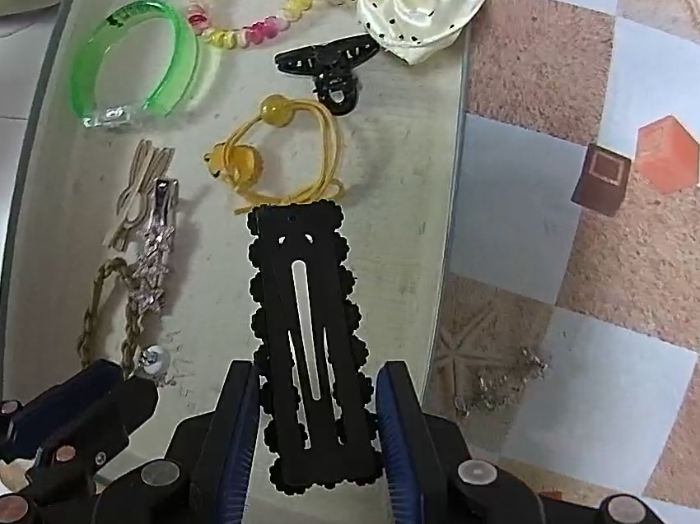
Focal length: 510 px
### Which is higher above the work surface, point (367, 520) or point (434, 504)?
Point (434, 504).

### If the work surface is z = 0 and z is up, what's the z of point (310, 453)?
0.087 meters.

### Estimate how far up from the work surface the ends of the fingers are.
0.073 meters.

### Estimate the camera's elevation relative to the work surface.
0.198 meters.

